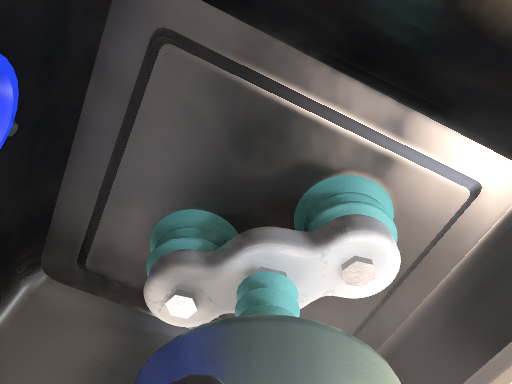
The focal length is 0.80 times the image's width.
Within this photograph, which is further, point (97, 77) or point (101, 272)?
point (101, 272)

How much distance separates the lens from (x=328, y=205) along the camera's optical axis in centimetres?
11.6

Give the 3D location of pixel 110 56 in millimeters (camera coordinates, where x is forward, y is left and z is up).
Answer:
(106, 38, 35)

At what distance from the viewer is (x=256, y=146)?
11.5 cm

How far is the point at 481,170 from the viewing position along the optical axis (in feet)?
0.390

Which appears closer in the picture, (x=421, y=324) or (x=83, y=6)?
(x=83, y=6)

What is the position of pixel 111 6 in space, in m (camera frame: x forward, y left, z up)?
(0.101, 0.035, 0.045)

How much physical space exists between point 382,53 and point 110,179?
83 millimetres

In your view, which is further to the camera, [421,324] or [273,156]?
[421,324]

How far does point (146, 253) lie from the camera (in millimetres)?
135

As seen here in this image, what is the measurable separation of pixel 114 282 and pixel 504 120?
13.0 cm

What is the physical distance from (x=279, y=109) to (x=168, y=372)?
7.1 cm

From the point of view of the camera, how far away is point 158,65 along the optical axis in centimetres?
10.5

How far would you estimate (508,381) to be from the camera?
144 millimetres

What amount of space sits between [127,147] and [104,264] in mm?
45

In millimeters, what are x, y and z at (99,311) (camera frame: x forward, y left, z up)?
(147, 56, -43)

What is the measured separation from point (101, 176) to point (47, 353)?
0.201 ft

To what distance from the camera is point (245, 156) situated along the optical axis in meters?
0.117

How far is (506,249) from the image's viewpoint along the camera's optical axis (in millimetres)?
128

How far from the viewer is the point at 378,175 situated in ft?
0.389

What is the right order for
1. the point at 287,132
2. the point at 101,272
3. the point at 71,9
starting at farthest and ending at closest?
the point at 101,272, the point at 287,132, the point at 71,9

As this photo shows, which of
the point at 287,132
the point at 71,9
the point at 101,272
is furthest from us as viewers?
the point at 101,272

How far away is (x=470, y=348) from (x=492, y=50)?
102 mm
